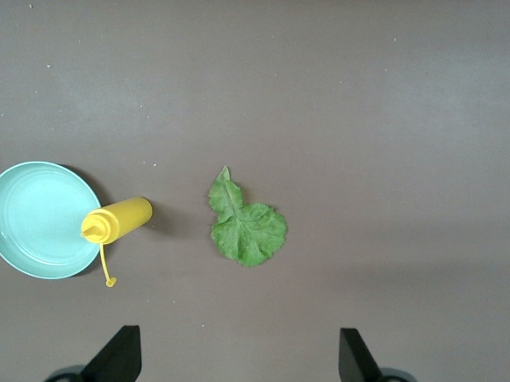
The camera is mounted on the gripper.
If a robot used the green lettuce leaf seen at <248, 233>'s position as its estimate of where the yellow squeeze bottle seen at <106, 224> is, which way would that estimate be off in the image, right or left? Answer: right
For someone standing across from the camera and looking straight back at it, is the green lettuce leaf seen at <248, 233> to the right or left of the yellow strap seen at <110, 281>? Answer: left
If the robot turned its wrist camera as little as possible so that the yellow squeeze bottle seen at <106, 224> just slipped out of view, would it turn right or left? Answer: right
